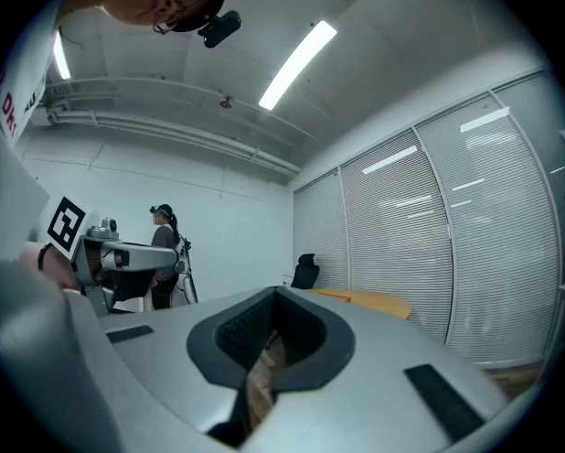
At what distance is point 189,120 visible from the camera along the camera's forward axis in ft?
6.44

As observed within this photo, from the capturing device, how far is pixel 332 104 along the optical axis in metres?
2.00

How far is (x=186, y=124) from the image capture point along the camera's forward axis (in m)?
1.94

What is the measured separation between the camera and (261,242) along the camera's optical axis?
8.353ft

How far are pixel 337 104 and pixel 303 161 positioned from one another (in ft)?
4.27

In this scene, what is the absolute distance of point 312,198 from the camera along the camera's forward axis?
7.753ft

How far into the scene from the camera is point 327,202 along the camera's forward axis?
205.4 centimetres

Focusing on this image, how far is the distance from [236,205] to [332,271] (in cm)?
192.3

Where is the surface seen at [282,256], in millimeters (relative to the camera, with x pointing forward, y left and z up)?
(2711, 8, -600)

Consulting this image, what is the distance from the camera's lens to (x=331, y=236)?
191.9 cm

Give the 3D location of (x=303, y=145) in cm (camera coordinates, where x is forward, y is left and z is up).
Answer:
(272.5, -45.5, 177.2)

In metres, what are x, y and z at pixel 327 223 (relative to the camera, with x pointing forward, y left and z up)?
(2.005, -0.674, 0.039)

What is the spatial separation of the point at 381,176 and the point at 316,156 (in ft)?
4.32

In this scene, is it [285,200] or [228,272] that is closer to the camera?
[228,272]

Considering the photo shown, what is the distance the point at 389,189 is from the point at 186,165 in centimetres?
306.9

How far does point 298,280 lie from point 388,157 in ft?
6.59

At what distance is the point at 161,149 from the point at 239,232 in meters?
2.14

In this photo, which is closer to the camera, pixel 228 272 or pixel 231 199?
pixel 228 272

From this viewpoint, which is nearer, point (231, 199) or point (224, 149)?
point (224, 149)

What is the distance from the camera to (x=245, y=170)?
262.7 centimetres

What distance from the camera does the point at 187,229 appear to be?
6.337ft
